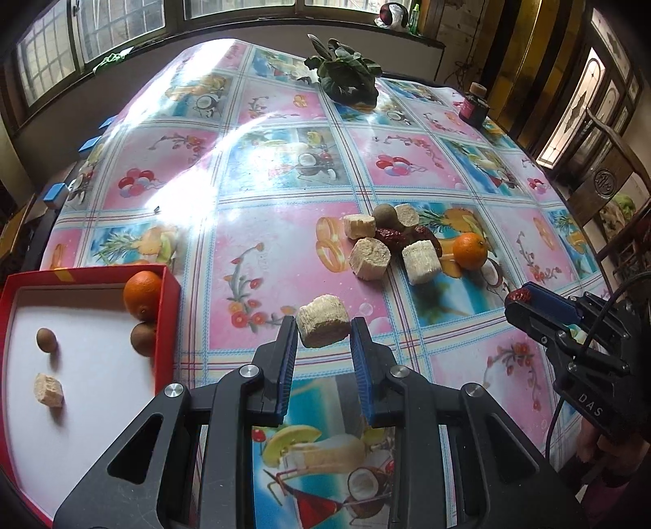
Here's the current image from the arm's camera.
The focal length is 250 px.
Along the camera's viewing axis, pixel (184, 401) is 6cm out.
Looking through the camera, the tray at (141, 293) is about 13cm away.
The estimated depth of the cloth at (401, 238) from the camera is 19cm.
